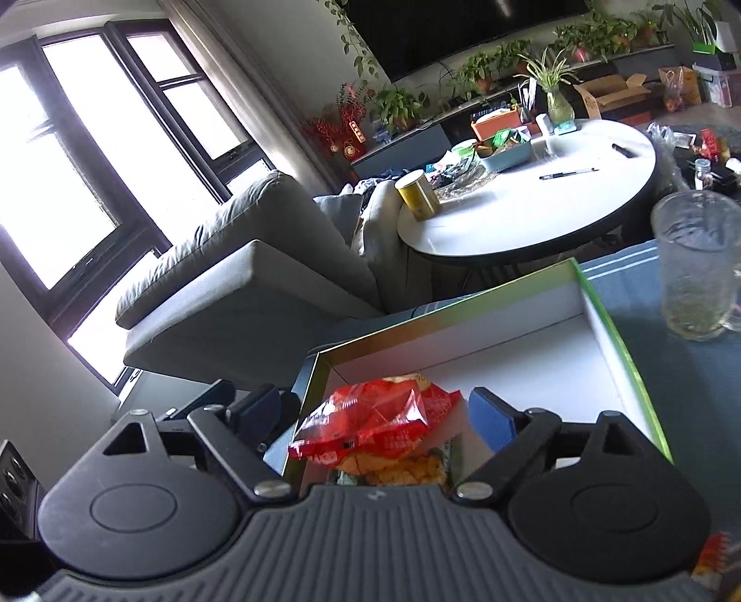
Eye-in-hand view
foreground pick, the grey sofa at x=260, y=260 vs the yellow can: the grey sofa
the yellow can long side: 126 millimetres
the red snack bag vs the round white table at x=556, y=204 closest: the red snack bag
